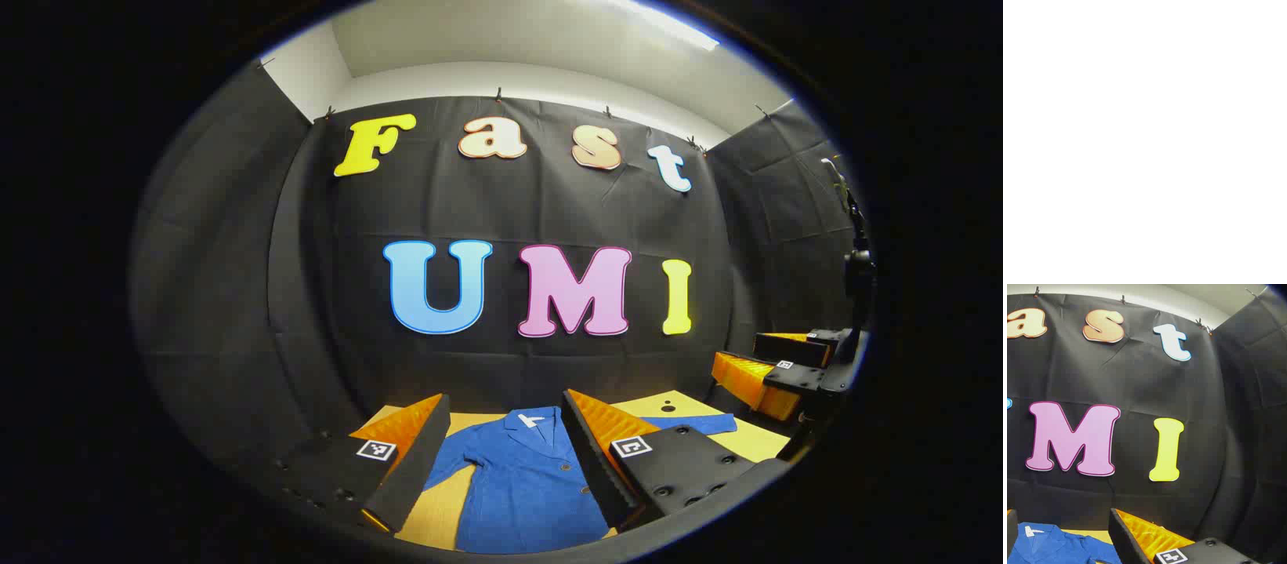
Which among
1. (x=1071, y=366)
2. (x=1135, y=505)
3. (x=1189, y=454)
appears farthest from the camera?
(x=1189, y=454)

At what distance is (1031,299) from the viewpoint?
24.35 inches

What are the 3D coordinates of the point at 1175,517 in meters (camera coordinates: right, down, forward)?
(0.197, 0.514, 0.831)

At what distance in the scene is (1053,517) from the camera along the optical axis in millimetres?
613

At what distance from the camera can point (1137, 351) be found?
0.809 m

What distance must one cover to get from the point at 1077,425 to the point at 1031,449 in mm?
210

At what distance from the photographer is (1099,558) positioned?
1.505ft

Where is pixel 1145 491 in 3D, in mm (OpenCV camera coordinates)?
(17, 327, 759)

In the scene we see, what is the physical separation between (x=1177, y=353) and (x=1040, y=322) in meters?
0.697

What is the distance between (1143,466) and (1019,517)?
60.2 cm

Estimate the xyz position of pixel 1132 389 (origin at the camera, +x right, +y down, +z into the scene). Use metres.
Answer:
(-0.055, -0.163, 0.766)

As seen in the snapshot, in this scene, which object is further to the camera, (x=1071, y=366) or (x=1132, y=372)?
(x=1132, y=372)

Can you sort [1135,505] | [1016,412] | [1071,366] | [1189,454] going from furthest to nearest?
[1189,454] > [1135,505] > [1071,366] > [1016,412]

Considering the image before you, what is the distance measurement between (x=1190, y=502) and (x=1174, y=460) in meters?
0.288

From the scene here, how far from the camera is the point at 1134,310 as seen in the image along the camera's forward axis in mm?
856

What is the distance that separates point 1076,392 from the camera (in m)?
0.664

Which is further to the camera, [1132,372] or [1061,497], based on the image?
[1132,372]

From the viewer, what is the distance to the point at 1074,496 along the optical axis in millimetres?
645

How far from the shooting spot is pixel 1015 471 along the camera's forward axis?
552 millimetres

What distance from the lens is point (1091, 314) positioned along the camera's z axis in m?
0.750

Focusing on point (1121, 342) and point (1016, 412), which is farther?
point (1121, 342)

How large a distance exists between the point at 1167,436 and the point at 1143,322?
0.669 m

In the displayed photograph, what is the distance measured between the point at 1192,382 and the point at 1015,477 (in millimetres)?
951
